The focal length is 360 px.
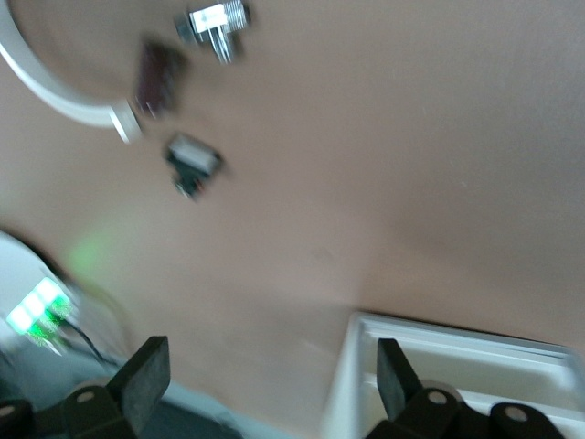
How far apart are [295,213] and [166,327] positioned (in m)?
0.350

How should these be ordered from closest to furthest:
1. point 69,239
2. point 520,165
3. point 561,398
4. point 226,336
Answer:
point 520,165
point 561,398
point 69,239
point 226,336

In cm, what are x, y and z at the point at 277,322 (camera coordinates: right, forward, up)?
(-2.7, 53.1, -14.8)

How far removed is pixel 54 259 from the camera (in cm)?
53.8

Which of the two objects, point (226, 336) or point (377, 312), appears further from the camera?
point (226, 336)

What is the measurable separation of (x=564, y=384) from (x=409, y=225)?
295 mm

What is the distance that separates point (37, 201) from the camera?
1.525 feet

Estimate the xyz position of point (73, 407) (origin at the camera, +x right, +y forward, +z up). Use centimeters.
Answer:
(-6.3, 9.9, -5.2)

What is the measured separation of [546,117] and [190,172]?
0.318 metres

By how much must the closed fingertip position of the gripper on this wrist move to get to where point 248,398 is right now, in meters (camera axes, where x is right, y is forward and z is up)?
(-0.084, 0.540, -0.287)

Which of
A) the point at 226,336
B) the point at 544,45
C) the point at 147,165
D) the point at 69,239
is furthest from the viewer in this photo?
the point at 226,336

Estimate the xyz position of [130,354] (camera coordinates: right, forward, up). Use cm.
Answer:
(-32.2, 68.5, -25.5)

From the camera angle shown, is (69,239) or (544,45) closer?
(544,45)

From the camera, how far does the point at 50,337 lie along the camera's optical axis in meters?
0.615

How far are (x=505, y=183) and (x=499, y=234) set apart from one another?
6.2 cm

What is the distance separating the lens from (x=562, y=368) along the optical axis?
0.438 meters

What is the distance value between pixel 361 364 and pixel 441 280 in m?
0.137

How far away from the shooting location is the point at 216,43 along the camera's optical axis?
28.2 cm

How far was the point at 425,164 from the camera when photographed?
1.095ft

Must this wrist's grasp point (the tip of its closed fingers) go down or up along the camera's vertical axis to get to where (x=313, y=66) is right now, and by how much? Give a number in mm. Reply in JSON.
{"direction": "up", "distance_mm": 195}

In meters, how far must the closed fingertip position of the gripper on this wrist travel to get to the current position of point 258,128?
0.237

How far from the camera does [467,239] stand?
1.234ft

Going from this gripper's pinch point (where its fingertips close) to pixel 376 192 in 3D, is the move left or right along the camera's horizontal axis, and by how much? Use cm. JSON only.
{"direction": "right", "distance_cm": 9.3}

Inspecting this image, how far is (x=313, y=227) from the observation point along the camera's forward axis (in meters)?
0.405

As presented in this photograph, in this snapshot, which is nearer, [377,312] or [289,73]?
[289,73]

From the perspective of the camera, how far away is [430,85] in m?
0.291

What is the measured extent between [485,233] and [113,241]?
0.465 metres
